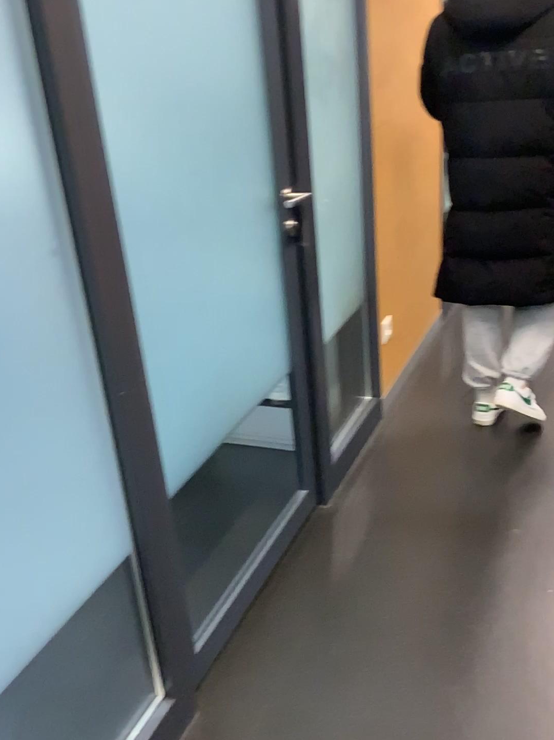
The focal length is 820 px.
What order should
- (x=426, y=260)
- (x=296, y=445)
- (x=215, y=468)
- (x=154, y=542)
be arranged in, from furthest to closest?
1. (x=426, y=260)
2. (x=215, y=468)
3. (x=296, y=445)
4. (x=154, y=542)

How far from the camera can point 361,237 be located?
279 centimetres

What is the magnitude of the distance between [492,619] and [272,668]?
1.91 feet

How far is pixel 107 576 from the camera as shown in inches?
88.5

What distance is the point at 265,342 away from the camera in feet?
7.27

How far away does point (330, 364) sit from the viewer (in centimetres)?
285

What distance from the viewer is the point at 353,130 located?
2638 mm

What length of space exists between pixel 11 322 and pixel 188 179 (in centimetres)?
64

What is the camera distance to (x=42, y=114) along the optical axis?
131cm

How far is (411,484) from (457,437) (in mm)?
355

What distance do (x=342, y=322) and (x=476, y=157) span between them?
0.69 m

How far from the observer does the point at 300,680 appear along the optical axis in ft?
6.42

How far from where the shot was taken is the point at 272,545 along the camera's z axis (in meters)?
2.38

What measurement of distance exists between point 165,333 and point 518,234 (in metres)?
1.45

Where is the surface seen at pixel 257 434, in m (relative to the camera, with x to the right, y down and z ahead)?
(-0.07, 0.24, 3.05)

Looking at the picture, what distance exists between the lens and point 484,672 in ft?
6.31

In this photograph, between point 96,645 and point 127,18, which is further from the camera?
point 96,645

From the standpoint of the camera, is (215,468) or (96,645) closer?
(96,645)

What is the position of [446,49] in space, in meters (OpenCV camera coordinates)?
(0.53, -1.01, 2.59)

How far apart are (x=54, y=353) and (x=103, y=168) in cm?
33

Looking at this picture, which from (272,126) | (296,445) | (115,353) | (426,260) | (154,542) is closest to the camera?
(115,353)

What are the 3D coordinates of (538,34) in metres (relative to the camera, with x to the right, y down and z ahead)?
(0.77, -0.99, 2.43)
